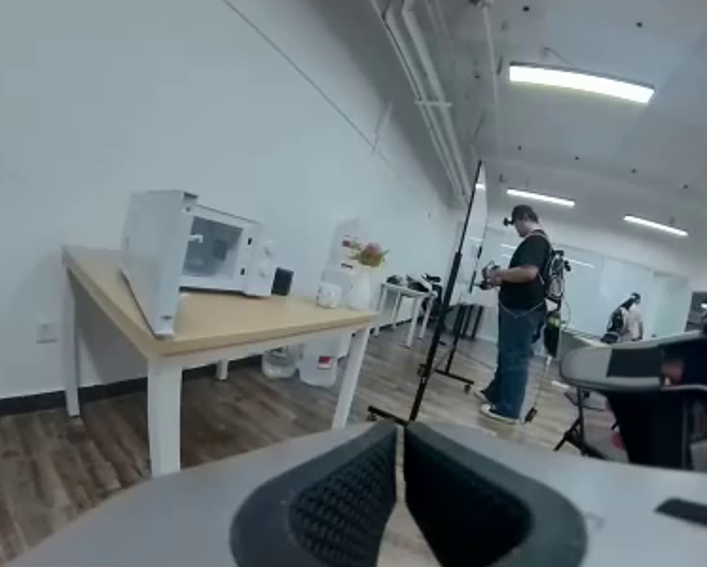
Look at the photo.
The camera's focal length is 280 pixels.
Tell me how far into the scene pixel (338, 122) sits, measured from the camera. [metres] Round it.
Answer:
2.3 meters.
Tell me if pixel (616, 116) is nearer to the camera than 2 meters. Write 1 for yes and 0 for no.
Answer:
0
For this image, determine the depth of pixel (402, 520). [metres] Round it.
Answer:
1.0 meters.
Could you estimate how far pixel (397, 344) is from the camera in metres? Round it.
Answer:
3.8 meters.
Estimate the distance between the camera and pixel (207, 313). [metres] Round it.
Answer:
0.7 meters.
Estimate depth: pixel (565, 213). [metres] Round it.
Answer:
4.7 meters.
